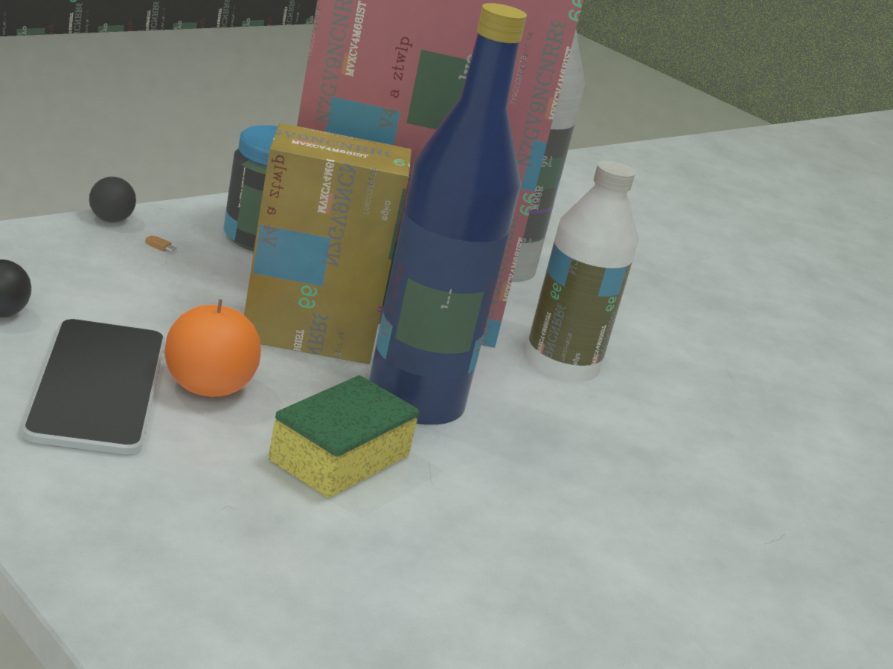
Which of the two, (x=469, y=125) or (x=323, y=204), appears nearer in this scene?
(x=469, y=125)

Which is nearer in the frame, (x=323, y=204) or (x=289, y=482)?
(x=289, y=482)

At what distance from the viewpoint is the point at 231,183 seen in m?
1.195

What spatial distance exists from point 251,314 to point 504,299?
0.679ft

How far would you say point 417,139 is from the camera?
41.76 inches

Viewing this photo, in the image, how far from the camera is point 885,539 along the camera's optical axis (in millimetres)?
1002

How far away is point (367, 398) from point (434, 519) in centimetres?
10.0

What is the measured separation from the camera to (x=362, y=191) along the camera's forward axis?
3.298 ft

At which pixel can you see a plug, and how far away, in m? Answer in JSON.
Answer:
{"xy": [160, 244], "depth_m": 1.169}

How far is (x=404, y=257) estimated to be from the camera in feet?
3.172

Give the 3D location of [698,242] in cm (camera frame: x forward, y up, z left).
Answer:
(144.5, 9.6, -26.4)

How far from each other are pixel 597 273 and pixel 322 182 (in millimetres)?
228

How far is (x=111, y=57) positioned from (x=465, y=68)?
9.484ft

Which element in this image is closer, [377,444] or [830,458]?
[377,444]

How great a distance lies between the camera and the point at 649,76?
183.96 inches

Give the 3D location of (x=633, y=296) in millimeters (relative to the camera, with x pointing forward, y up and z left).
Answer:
(1289, 35, -175)

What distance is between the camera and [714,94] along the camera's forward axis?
15.114ft

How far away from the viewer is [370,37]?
3.368 feet
